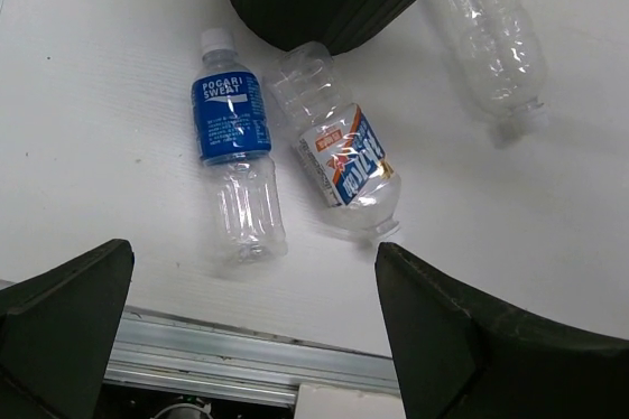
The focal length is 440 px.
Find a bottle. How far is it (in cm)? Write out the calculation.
Location: (229, 115)
Edges: (216, 29), (254, 260)
Span in pixels = √((254 − 216)² + (260 − 29)²) = 234 px
Real span ≈ 20.7 cm
Distance from the camera = focal length × real span ÷ span in pixels = 440 × 20.7 ÷ 234 = 38.9 cm
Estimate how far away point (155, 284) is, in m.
0.409
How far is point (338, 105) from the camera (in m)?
0.375
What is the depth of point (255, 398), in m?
0.416
